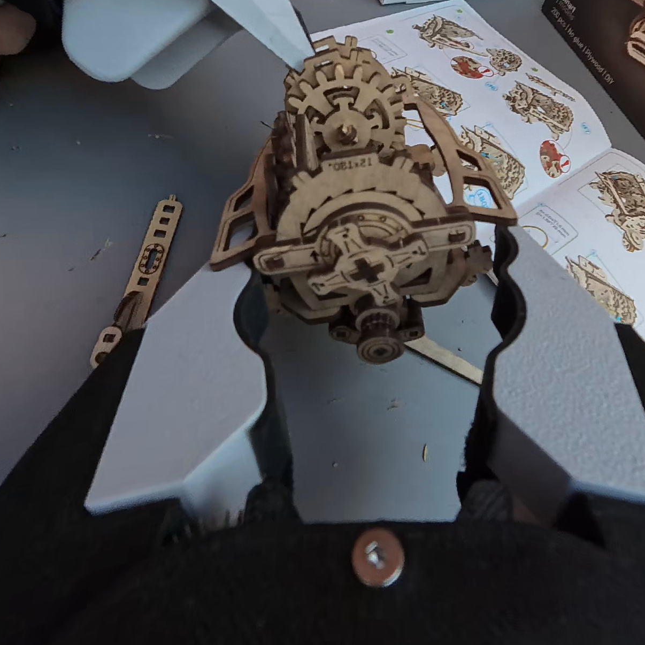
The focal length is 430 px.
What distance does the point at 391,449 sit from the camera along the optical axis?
170 millimetres

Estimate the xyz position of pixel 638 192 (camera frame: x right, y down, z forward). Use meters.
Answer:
(0.183, -0.075, 0.215)

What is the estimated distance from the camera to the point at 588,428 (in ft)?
0.218

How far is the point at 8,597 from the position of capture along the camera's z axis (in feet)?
0.204

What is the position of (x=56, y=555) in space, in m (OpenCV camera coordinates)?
(-0.032, 0.028, 0.065)

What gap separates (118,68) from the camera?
13.7cm

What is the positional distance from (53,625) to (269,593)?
2.5 cm

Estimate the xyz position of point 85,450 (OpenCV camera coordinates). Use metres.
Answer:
(-0.035, 0.018, 0.076)

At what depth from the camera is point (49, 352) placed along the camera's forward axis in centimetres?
16.9

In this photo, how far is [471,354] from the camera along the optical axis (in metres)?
0.185

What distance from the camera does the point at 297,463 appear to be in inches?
6.51

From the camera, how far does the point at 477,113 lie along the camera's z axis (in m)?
0.211

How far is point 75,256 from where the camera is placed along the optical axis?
180 mm

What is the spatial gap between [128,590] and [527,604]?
44 millimetres
